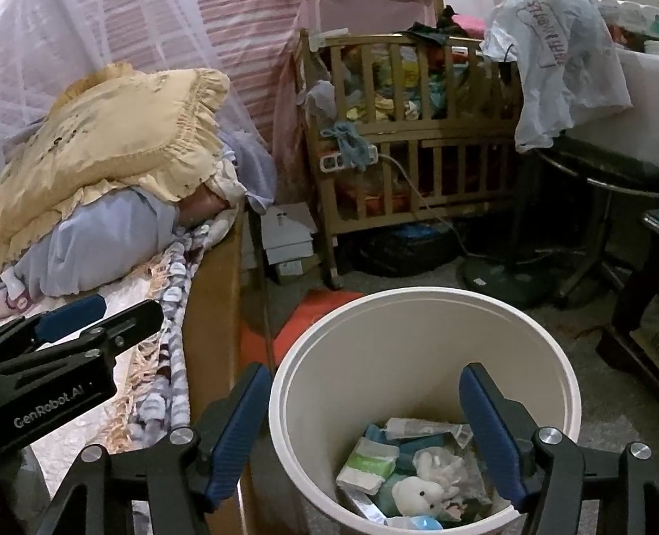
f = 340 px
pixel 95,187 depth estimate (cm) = 44.7
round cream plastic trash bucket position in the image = 411,331
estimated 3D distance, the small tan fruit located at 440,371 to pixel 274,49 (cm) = No small tan fruit in this image.
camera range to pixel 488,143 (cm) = 101.2
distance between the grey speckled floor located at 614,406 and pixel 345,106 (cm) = 112.9
